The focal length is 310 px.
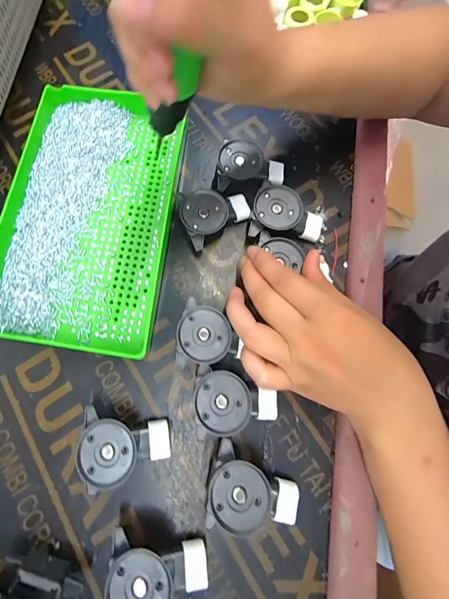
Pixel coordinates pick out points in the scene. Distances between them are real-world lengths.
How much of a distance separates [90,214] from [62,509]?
238 millimetres

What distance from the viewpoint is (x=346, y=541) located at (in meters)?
0.272

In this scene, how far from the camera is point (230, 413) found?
255mm

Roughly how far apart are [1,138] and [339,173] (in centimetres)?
36.6

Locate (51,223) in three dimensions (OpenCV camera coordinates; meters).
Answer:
(-0.162, -0.073, 0.262)

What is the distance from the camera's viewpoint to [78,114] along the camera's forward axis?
26.7 cm

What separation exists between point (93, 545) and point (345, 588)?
17.9 centimetres

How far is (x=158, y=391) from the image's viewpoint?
277 mm

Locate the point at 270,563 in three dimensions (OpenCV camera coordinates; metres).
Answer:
(0.029, 0.182, 0.271)

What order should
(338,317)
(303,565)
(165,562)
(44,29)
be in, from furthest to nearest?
1. (44,29)
2. (303,565)
3. (165,562)
4. (338,317)

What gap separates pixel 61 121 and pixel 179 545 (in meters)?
0.375

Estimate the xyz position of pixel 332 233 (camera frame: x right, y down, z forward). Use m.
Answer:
(0.102, -0.069, 0.307)

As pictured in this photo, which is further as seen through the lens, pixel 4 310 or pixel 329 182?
pixel 329 182

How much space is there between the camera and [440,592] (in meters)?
0.266

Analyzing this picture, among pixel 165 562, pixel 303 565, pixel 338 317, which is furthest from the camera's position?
pixel 303 565

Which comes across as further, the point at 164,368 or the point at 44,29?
the point at 44,29

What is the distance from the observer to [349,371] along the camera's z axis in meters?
0.223

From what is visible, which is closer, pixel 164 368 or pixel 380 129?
pixel 164 368

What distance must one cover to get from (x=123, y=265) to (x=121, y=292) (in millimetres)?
25

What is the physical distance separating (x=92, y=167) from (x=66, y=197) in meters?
0.039

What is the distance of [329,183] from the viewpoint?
1.035 ft

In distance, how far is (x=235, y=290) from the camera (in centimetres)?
25.2

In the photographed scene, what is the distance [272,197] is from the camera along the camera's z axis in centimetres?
27.9
